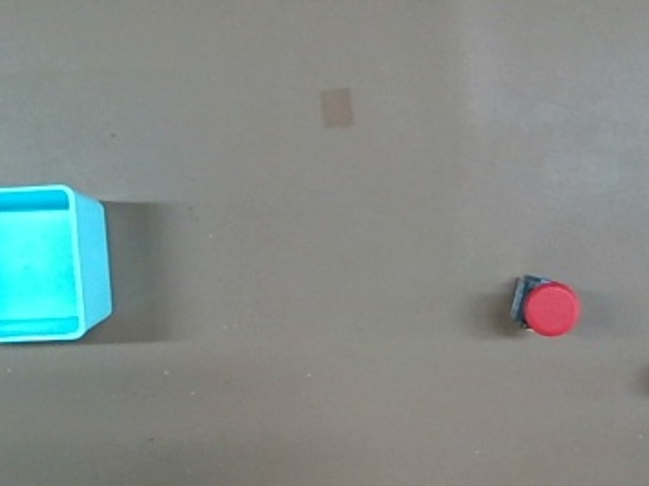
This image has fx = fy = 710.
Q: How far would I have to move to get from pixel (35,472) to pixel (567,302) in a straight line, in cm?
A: 44.7 cm.
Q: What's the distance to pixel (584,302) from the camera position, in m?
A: 0.550 m.
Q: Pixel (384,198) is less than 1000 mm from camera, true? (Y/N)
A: Y.
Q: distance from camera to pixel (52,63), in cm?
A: 58.8 cm.
